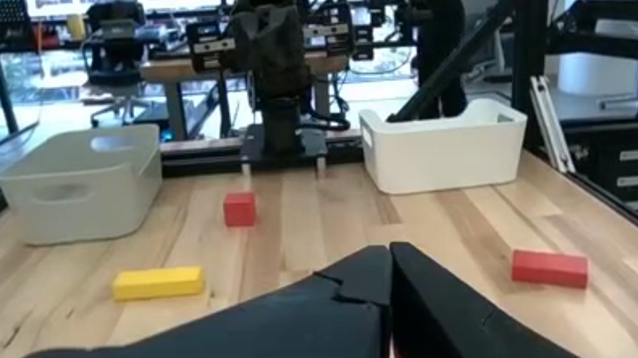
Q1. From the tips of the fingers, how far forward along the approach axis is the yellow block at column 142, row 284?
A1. About 11.6 in

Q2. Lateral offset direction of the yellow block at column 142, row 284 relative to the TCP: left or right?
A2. Left

